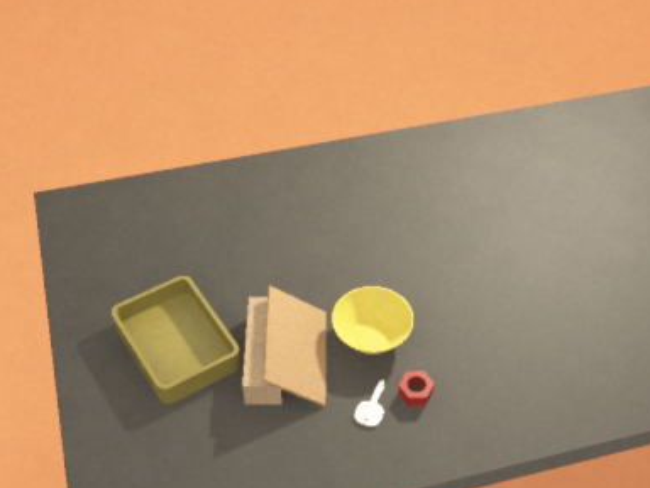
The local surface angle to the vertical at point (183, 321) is 90°.
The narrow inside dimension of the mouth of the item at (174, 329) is 8 cm.
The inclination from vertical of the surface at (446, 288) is 90°.
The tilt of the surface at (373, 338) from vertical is 90°.
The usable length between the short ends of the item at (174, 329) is 12 cm.
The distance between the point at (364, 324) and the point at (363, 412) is 11 cm.
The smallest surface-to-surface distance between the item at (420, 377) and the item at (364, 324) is 3 cm.
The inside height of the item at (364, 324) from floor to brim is 3 cm.
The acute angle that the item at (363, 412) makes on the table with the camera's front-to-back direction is 22°.
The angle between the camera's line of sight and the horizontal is 48°.
